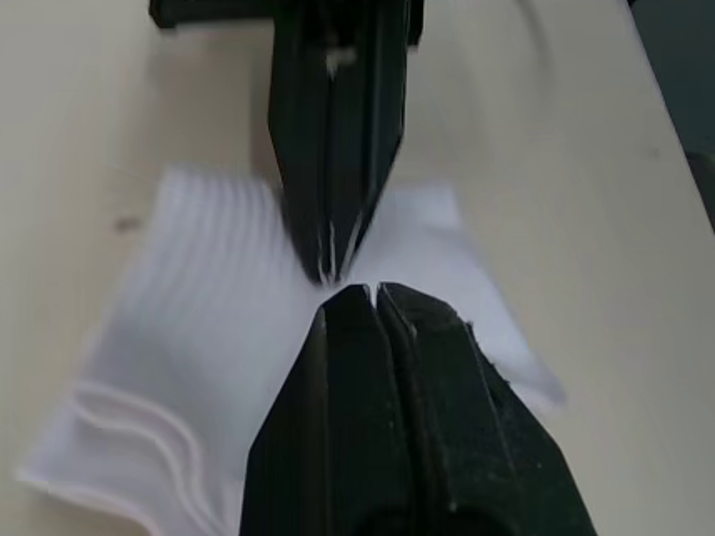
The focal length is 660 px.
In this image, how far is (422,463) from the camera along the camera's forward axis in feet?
0.203

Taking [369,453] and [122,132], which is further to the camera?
[122,132]

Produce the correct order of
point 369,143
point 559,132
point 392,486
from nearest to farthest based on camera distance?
point 392,486, point 369,143, point 559,132

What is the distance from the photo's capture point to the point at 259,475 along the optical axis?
0.066m

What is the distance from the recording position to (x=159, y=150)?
0.182 meters

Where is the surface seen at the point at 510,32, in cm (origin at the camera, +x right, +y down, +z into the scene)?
(5.3, -8.2, 22.8)

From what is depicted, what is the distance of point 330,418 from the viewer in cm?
6.5

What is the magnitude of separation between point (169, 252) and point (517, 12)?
0.509ft

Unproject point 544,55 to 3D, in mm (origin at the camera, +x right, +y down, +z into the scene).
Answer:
(63, -72, 224)

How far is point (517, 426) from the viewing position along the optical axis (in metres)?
0.068

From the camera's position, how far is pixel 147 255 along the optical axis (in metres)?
0.159

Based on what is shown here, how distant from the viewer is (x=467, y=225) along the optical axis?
0.590 feet

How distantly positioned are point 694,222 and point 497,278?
0.236 feet

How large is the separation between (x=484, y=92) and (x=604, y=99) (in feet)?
0.135

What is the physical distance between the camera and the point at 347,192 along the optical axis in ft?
0.501

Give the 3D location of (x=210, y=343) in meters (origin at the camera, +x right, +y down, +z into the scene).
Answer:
(-0.031, 0.016, 0.139)

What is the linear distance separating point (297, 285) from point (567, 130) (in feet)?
0.355

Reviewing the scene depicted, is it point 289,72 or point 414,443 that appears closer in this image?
point 414,443

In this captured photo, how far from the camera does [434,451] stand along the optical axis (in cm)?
6.2

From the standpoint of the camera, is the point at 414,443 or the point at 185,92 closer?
the point at 414,443

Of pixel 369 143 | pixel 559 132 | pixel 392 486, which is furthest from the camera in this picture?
pixel 559 132

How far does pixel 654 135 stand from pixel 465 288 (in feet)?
0.314
